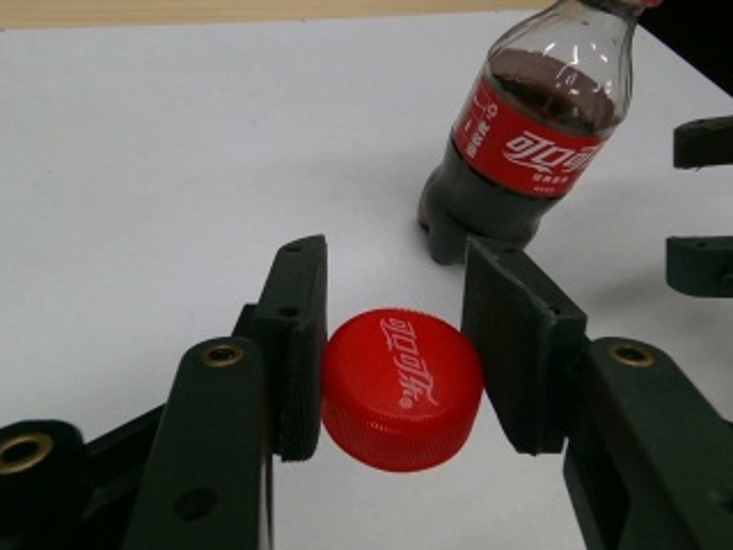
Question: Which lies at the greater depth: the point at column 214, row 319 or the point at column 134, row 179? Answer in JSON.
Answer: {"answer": "point at column 134, row 179"}

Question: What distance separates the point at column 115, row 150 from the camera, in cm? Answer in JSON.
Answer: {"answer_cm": 26.2}

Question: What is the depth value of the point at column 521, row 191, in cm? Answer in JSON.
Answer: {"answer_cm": 21.7}

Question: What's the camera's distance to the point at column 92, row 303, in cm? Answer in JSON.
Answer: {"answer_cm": 20.9}

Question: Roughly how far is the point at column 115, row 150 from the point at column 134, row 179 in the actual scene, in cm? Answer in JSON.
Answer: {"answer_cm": 2.4}

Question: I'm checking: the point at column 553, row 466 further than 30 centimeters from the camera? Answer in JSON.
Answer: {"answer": false}

